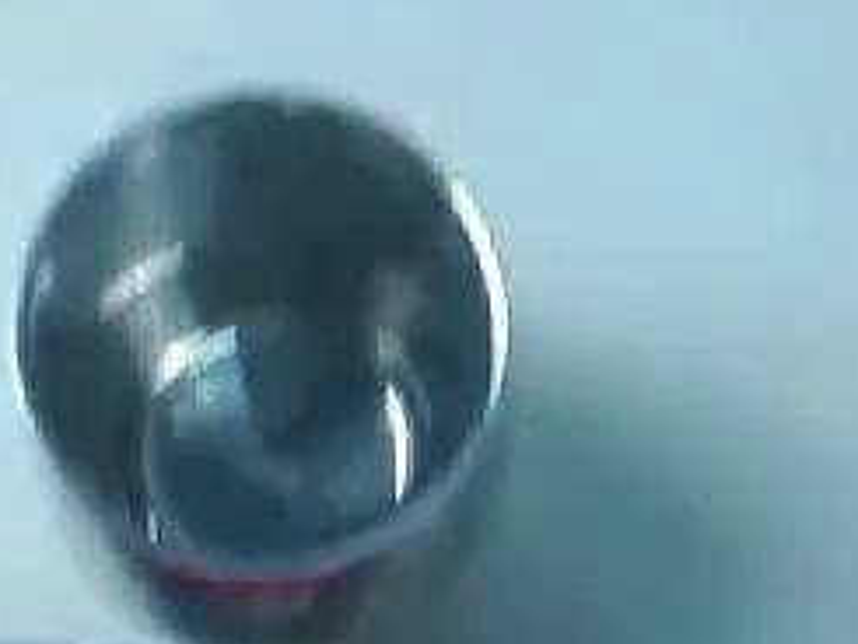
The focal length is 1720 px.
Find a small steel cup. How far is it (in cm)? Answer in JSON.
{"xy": [264, 320], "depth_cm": 28.5}
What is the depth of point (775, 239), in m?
0.30
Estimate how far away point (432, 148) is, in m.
0.31
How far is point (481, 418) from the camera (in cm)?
21.9
